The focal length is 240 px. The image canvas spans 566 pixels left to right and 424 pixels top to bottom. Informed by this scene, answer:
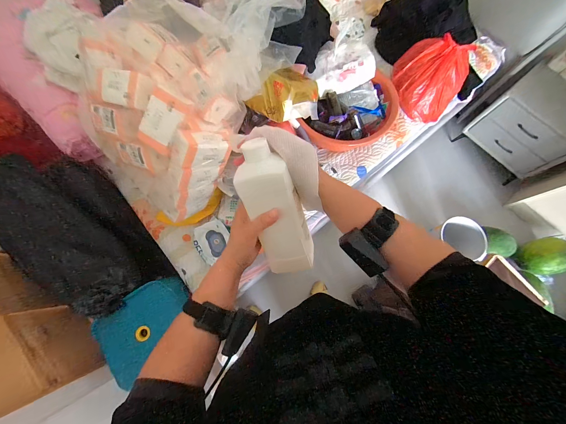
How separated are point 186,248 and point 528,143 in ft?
6.469

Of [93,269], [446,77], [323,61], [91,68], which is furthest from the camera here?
[446,77]

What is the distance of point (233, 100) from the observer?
0.742 meters

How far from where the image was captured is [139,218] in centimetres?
102.9

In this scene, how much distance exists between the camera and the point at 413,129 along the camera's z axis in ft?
3.817

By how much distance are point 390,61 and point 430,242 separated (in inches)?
51.93

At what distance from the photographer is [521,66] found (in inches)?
54.39

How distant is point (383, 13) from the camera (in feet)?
4.180

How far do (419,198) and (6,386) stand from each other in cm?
191.9

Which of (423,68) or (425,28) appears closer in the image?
(423,68)

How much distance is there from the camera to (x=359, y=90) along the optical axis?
1.010m

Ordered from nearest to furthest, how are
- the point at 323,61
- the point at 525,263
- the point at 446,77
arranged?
the point at 323,61, the point at 446,77, the point at 525,263

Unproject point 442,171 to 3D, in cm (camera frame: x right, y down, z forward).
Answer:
(113.6, -29.1, 170.3)

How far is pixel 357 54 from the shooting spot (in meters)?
0.947

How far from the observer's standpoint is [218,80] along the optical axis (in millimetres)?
704

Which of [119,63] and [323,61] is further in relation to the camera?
[323,61]

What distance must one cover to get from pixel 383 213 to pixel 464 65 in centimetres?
119.5

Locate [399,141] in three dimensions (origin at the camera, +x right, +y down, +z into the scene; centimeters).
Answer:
(54.6, -33.0, 111.9)

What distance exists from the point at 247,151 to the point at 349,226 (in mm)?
194

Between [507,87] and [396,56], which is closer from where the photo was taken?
[396,56]

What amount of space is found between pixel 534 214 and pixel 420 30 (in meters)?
1.362

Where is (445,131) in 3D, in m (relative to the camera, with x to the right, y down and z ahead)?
(1.151, -0.568, 1.696)

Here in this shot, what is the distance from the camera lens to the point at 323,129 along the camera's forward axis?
3.176 ft
